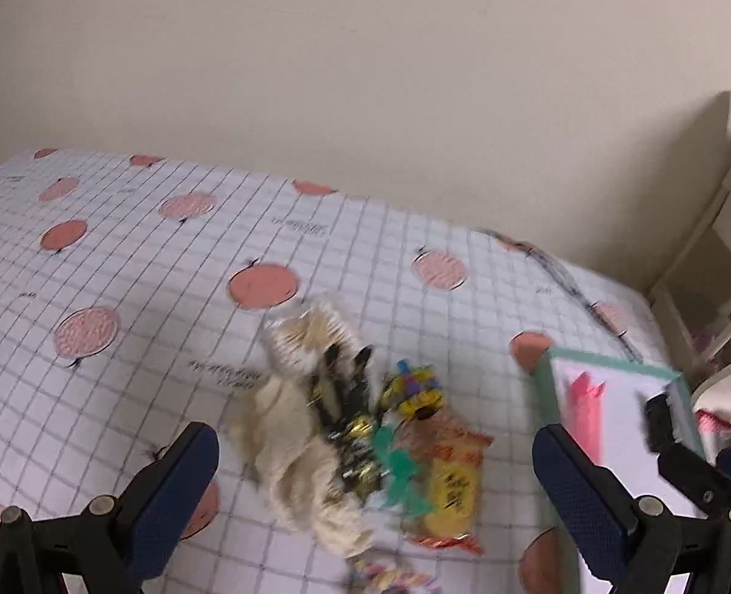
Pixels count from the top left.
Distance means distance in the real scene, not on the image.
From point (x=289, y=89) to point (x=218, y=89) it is 4.8 in.
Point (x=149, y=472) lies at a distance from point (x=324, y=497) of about 5.5 in.
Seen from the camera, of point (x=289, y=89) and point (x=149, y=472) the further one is point (x=289, y=89).
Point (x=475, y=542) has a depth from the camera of 8.6 in.
